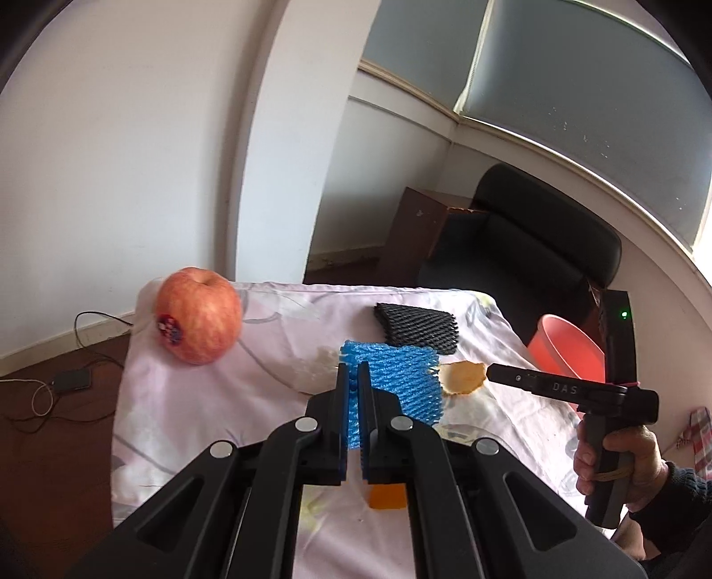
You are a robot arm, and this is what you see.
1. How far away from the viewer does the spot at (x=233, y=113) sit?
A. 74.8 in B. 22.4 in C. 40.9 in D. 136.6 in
B
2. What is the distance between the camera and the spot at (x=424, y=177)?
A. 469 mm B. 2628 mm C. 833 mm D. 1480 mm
D
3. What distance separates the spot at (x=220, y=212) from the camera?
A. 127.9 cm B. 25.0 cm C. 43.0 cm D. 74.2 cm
D
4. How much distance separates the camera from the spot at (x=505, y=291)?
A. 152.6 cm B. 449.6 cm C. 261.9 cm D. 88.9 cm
D
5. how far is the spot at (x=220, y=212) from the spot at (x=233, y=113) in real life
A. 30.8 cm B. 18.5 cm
A
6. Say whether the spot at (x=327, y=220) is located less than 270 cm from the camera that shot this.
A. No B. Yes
B
